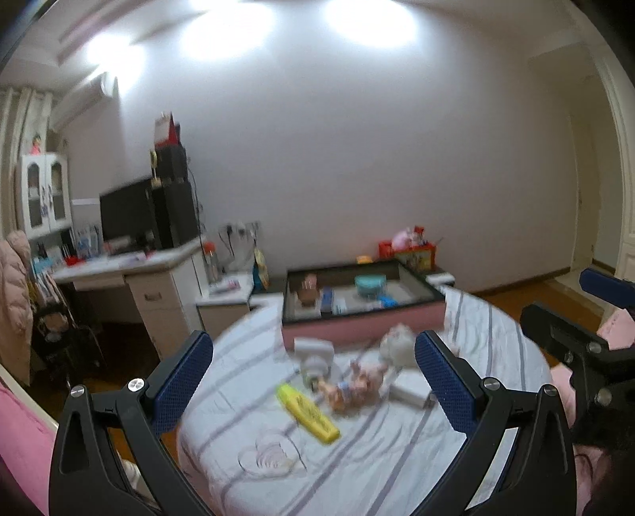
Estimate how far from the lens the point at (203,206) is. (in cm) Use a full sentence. In camera coordinates, the point at (203,206) has a depth of 144.6 cm.
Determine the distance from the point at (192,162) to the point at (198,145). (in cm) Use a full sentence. The distance of the point at (192,162) from the point at (198,145) is about 12.3 cm.
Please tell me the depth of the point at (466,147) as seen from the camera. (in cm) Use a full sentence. The depth of the point at (466,147) is 138.7 cm.
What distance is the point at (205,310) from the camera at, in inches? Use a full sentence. The distance between the lens and the point at (205,310) is 48.3 in.
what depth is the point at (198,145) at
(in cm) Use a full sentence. Seen from the camera, the point at (198,145) lies at a depth of 132.4 cm.
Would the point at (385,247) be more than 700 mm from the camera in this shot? Yep
